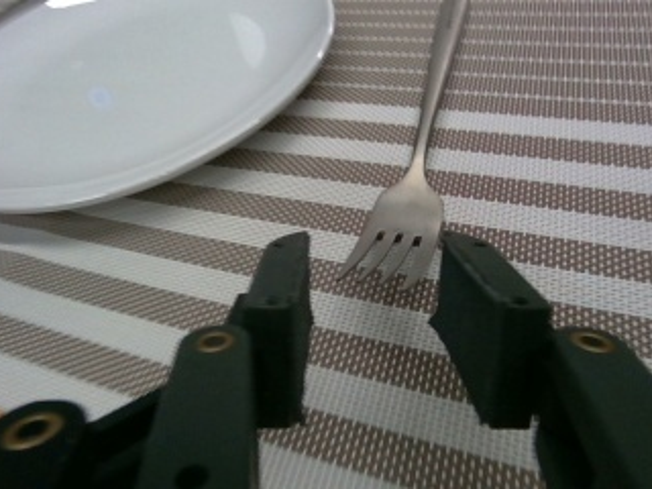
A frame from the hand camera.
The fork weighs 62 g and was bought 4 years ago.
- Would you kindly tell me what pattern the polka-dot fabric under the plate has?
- It's striped, not polka-dot.
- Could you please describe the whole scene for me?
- A metal fork lies on a striped brown and white woven surface, with part of a white plate to its left. The dark jaws of a gripper are open in the foreground, near the fork's tines.
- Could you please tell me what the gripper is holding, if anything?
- It isn't holding anything.
- which one is more distant pixel (451, 151) or pixel (573, 206)
- pixel (451, 151)
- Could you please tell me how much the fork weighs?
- The fork weighs 62 g.
- Which one's nearer, the silver fork at (412, 204) or the white plate at (111, 92)?
- the silver fork
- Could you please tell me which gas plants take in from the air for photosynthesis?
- Carbon dioxide.
